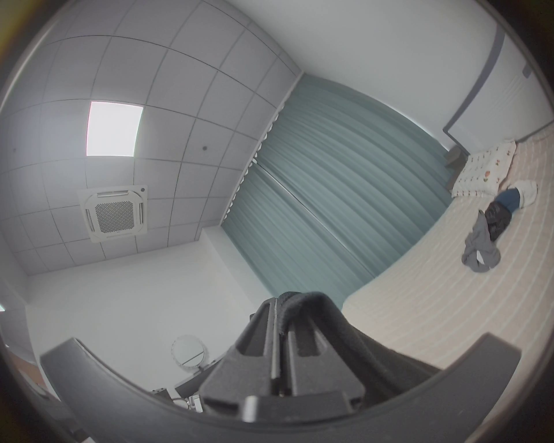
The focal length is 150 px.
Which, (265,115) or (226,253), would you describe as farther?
(226,253)

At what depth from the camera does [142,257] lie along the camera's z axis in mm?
2114

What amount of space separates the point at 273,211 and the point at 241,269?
1284mm

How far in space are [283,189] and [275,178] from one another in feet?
0.798

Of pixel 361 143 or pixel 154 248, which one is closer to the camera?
pixel 361 143

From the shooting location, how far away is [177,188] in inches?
76.11

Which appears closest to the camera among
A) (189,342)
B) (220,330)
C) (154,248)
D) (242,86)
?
(242,86)

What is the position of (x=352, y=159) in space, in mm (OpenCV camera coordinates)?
(919, -755, 1607)

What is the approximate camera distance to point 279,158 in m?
2.199

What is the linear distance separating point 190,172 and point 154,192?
581 millimetres

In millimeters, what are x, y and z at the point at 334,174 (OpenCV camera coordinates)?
(729, -594, 1765)

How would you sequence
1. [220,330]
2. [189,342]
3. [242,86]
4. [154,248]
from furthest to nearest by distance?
[154,248] > [220,330] > [189,342] > [242,86]

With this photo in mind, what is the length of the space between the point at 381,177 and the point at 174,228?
3263mm

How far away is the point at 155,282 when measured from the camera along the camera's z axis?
199.2 cm

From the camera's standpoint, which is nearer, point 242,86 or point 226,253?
point 242,86

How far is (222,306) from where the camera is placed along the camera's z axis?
92.43 inches

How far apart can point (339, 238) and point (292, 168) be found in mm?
1173

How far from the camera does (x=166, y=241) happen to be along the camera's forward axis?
2.453 m

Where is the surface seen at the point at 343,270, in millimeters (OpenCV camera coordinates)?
(896, 653, 1832)

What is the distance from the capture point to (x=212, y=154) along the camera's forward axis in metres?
1.953

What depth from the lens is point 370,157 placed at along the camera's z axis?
1481 millimetres

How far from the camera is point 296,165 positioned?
2056 millimetres

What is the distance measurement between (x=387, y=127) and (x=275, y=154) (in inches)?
62.94
